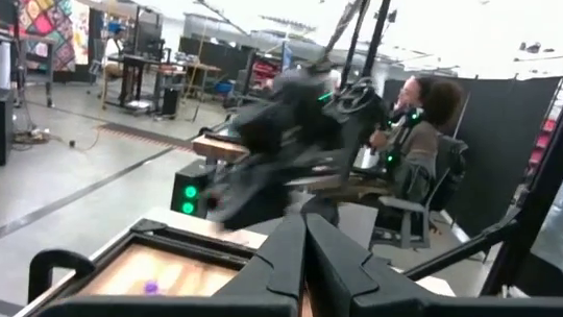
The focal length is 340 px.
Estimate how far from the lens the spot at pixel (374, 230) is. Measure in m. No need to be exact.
1.77 m
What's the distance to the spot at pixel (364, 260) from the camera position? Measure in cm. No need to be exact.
7 cm
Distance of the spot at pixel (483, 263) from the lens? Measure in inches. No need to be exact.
114 in
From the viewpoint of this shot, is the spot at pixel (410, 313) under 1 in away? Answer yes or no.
no
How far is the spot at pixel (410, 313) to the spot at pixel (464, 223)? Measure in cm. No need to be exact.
380 cm
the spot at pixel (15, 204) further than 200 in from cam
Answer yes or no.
no
